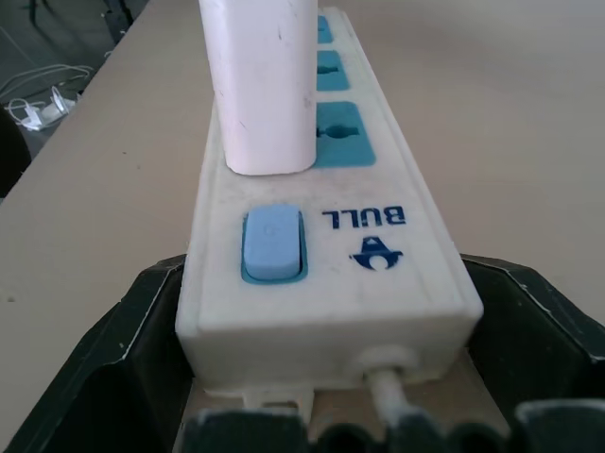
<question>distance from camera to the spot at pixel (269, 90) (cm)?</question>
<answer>7.3</answer>
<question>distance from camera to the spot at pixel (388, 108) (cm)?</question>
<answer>10.9</answer>
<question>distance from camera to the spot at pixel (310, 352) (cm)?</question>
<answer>6.7</answer>
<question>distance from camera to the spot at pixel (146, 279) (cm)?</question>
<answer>7.4</answer>
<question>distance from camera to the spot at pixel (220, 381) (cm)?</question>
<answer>7.2</answer>
